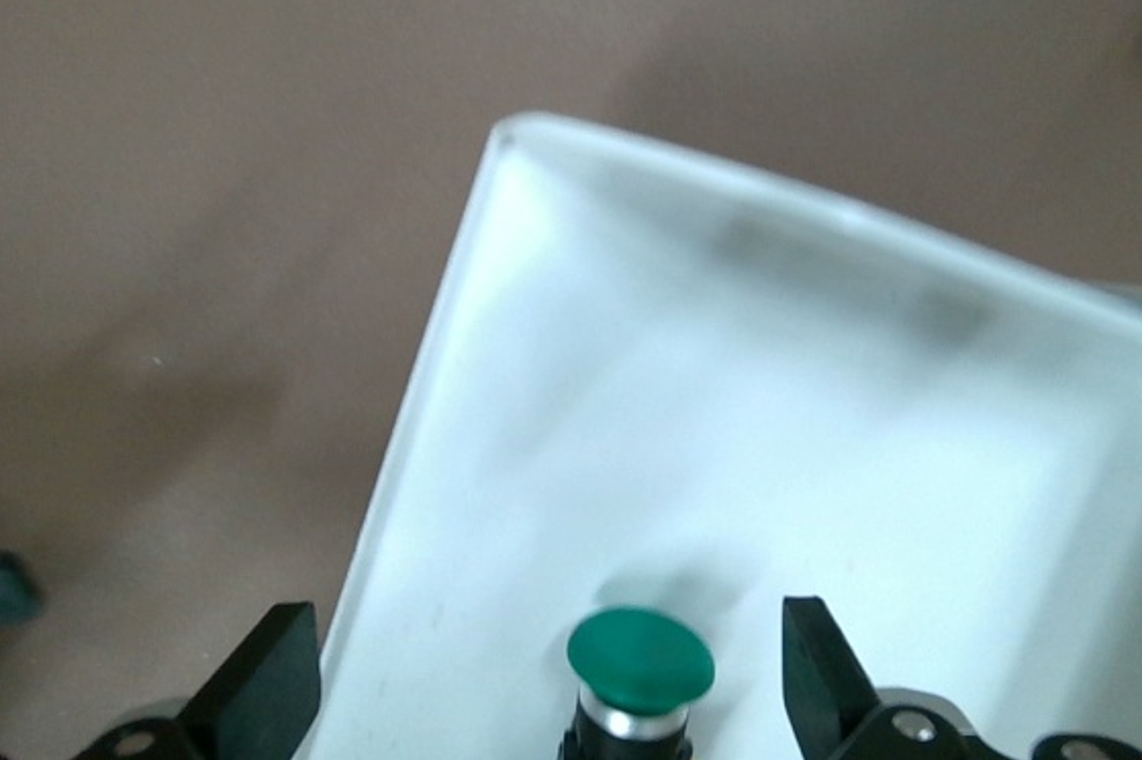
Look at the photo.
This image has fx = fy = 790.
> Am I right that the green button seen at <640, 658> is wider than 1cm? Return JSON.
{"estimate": true}
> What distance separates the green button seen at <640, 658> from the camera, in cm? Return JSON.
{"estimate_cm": 19.8}
